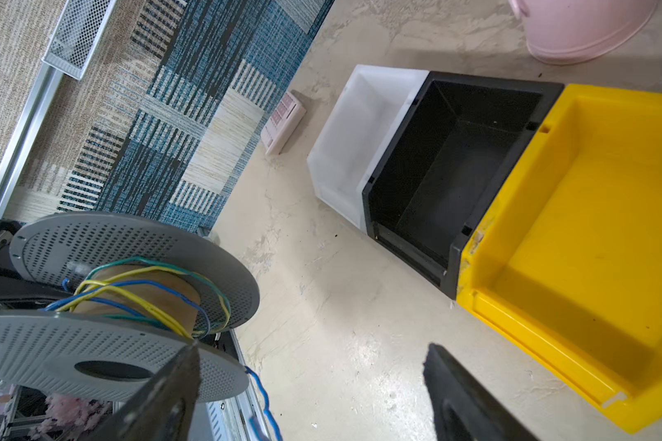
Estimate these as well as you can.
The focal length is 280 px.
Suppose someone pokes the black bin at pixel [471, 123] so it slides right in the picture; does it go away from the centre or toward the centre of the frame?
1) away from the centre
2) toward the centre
1
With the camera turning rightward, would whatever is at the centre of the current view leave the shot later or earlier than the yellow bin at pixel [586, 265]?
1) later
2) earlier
2
